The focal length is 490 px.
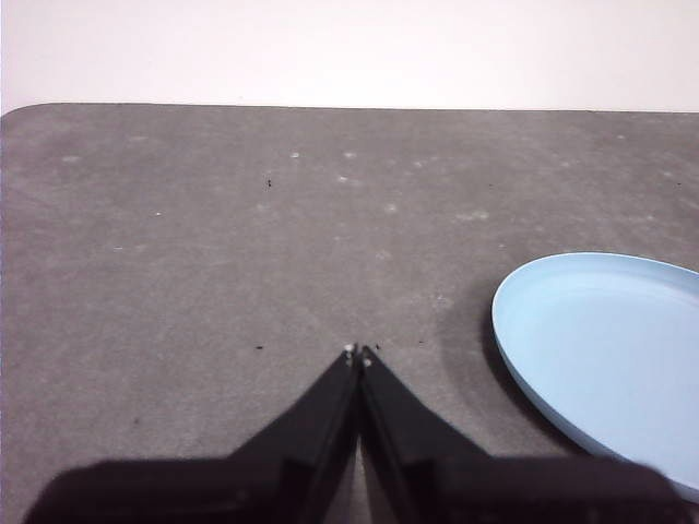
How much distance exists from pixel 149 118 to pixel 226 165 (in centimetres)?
19.5

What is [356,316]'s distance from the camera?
33.1 cm

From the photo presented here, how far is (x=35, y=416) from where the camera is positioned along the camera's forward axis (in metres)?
0.248

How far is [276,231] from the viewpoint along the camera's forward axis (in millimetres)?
418

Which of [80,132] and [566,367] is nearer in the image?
[566,367]

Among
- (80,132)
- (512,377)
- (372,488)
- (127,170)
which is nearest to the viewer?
(372,488)

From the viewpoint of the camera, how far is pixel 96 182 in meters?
0.475

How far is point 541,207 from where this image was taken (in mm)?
493

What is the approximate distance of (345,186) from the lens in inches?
19.97

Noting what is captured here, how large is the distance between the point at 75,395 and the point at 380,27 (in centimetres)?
62.4

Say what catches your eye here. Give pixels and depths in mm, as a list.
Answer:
- plate (612,349): 312 mm

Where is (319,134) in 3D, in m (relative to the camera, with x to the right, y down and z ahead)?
(-0.050, -0.166, 0.639)

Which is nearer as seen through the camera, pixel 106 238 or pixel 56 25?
pixel 106 238

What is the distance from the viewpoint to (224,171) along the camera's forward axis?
1.697 feet

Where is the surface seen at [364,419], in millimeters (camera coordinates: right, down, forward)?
(1, 35, 110)

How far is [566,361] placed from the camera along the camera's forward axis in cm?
30.0

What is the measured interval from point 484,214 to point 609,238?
111 millimetres

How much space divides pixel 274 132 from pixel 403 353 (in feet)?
1.373
